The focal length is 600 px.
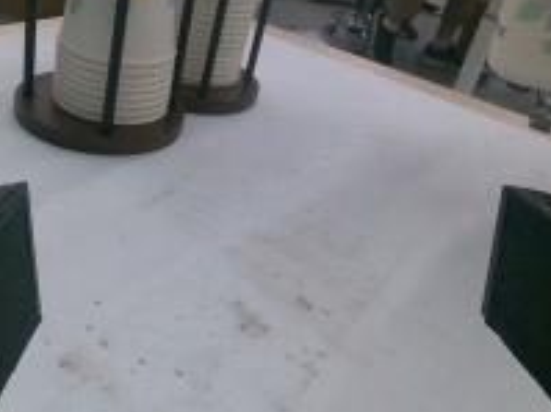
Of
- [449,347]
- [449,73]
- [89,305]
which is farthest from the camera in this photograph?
[449,73]

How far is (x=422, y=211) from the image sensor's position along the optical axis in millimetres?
377

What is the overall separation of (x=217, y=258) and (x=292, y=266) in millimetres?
37

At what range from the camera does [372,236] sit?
33.5 cm

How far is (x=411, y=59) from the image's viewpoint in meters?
3.259

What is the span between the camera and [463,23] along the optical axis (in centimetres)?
315.5

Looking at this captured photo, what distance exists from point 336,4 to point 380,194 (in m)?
3.622

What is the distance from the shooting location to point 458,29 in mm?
3204

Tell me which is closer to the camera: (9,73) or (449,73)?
(9,73)

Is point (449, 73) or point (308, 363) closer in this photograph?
point (308, 363)

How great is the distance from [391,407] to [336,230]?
4.73 inches

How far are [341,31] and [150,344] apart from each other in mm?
3362

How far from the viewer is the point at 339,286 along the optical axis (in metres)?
0.288

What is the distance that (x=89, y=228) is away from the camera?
278 millimetres

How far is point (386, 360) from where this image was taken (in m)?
0.251

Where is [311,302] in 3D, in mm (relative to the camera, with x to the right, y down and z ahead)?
(15, 43, 272)

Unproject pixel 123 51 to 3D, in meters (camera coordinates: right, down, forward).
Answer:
(-0.083, -0.084, 0.319)

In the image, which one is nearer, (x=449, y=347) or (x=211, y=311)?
(x=211, y=311)

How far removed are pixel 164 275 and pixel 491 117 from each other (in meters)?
0.422

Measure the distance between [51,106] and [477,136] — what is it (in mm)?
350

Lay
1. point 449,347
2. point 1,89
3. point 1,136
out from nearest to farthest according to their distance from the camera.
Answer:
1. point 449,347
2. point 1,136
3. point 1,89

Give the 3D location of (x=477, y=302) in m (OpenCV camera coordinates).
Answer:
(0.098, 0.047, 0.305)

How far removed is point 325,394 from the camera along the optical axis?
22.6cm
